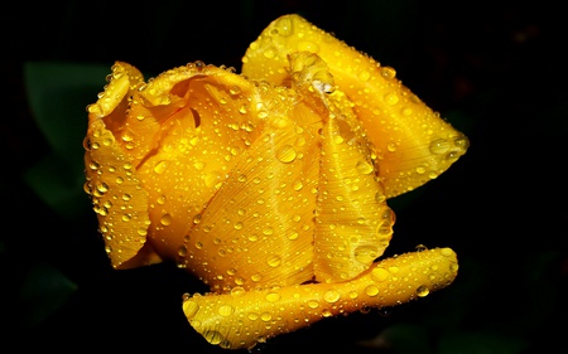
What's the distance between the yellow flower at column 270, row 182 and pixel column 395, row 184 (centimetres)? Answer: 4.0 centimetres
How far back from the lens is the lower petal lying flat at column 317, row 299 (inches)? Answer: 7.9 inches
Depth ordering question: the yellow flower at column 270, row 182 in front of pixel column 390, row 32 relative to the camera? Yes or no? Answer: Yes
